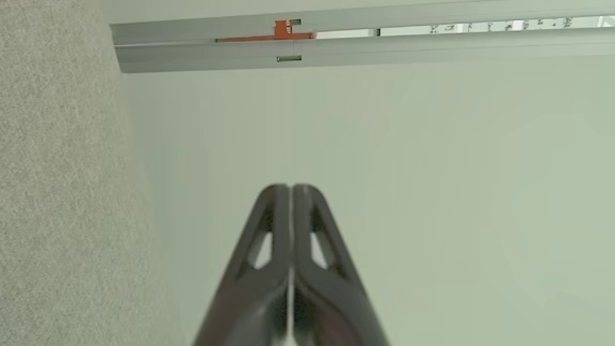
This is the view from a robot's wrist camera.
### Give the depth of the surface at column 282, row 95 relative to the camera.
The camera depth at the surface at column 282, row 95 is 77.4 cm.

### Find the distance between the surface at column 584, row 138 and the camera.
In camera coordinates, the surface at column 584, row 138 has a depth of 82.1 cm.

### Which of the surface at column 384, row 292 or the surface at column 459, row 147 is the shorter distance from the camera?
Of the surface at column 384, row 292 and the surface at column 459, row 147, the camera is closer to the surface at column 459, row 147.

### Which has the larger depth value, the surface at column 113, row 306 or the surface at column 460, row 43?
Of the surface at column 113, row 306 and the surface at column 460, row 43, the more remote from the camera is the surface at column 460, row 43.

